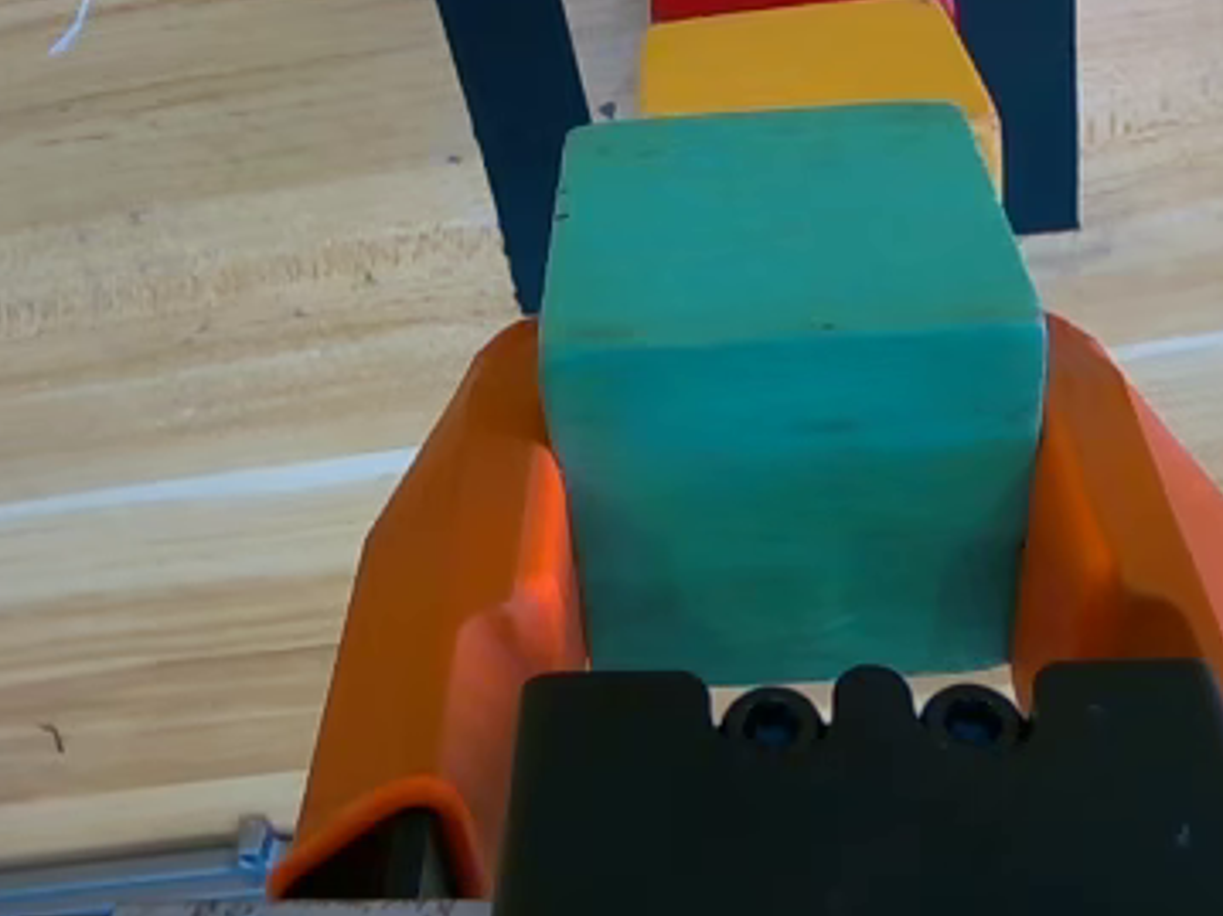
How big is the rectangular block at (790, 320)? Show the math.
Physical span ≈ 5.3 cm
Endpoints: (778, 114), (813, 675)
Span in pixels = √((813 − 778)² + (675 − 114)²) = 562 px
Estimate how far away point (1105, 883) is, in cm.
6.5
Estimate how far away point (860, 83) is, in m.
0.15
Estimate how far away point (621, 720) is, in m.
0.07
